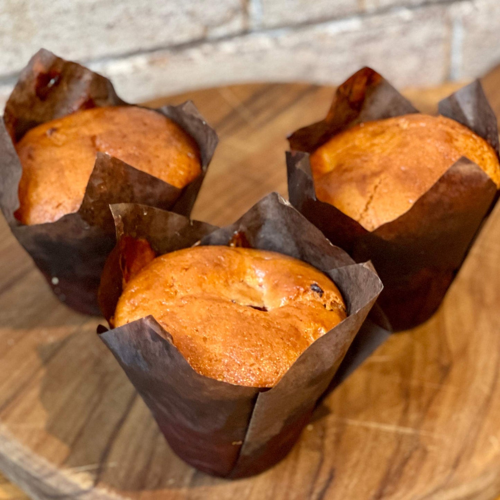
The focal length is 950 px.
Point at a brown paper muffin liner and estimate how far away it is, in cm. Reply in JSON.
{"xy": [212, 403], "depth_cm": 30.6}
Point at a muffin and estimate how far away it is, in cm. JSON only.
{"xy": [234, 309], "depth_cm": 32.7}
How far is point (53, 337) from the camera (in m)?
0.403
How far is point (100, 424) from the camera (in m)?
0.370
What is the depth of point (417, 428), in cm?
37.0
